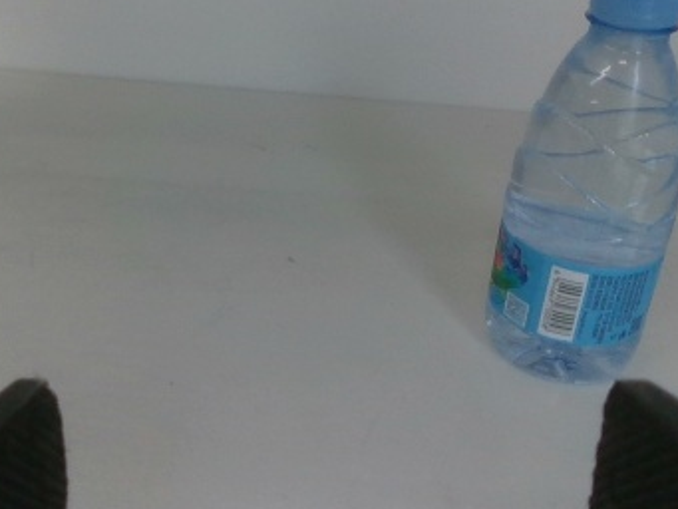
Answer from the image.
Can you confirm whether the bottle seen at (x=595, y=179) is to the right of the gripper? Write 1 for yes and 0 for no.
Answer:
1
Will the fingertips stop short of the bottle if the gripper is pushed forward 5 inches? Write 1 for yes and 0 for no.
Answer:
1
